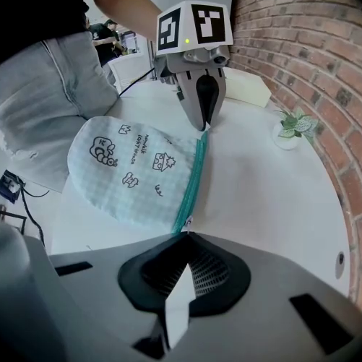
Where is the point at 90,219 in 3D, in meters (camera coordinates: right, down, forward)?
(-0.116, 0.050, 0.115)

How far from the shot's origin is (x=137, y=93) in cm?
32.1

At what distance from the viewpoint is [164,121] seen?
0.217 m

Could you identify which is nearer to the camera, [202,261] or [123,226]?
[202,261]

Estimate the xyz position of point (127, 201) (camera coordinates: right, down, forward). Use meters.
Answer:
(-0.060, 0.023, 0.117)

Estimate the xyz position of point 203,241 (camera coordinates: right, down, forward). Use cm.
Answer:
(2.0, 5.5, 9.0)

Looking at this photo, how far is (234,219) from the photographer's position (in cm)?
12.0

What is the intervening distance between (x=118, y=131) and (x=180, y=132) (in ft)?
0.356

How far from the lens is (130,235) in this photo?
0.346 ft

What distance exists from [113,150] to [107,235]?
10.7 cm

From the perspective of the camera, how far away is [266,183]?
0.140 m

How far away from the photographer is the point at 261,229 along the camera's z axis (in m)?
0.111

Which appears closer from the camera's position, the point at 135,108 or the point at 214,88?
the point at 214,88

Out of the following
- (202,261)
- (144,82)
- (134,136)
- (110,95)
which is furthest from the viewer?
(144,82)

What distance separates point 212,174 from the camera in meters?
0.151

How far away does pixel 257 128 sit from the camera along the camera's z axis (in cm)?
20.5

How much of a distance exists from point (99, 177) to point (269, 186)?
0.241m

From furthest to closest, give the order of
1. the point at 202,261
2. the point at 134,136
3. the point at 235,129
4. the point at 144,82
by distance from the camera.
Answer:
the point at 144,82, the point at 235,129, the point at 134,136, the point at 202,261

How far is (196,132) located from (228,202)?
14.0cm

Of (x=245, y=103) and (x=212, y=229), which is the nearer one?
(x=212, y=229)

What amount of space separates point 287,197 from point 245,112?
0.240 m

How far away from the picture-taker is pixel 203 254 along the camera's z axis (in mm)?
74

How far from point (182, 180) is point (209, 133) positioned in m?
0.125
